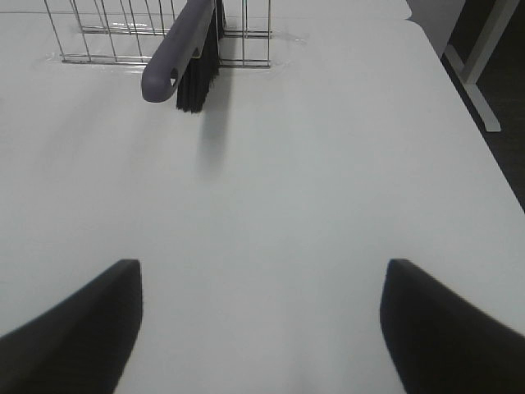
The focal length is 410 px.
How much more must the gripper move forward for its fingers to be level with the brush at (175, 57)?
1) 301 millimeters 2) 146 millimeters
1)
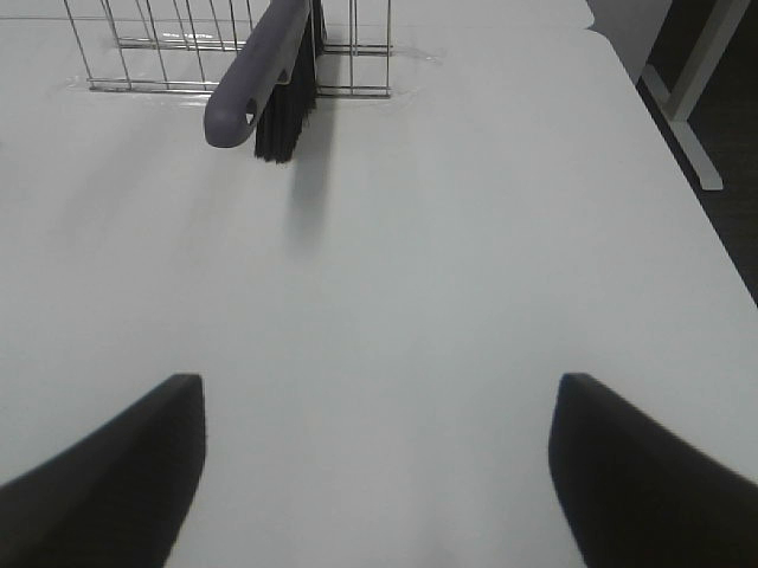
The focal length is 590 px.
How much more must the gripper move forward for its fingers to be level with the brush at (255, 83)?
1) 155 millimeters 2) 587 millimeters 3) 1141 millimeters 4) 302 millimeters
4)
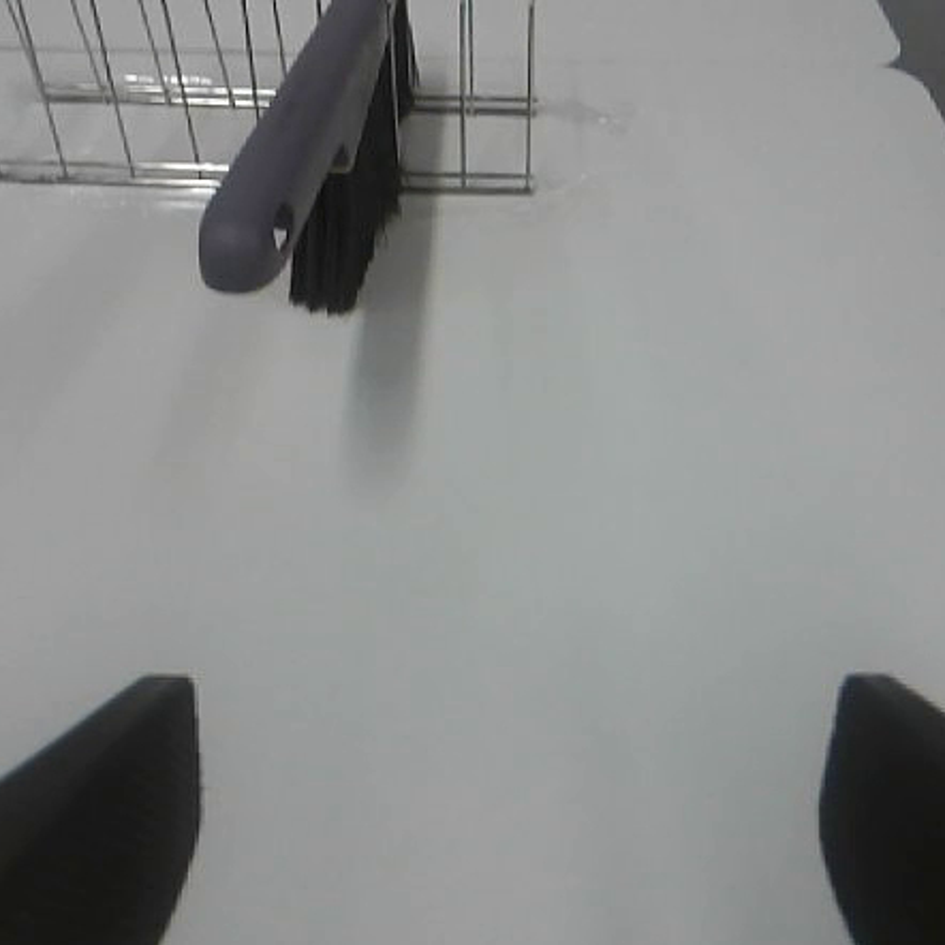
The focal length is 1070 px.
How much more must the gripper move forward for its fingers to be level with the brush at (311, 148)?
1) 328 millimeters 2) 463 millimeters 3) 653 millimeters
1)
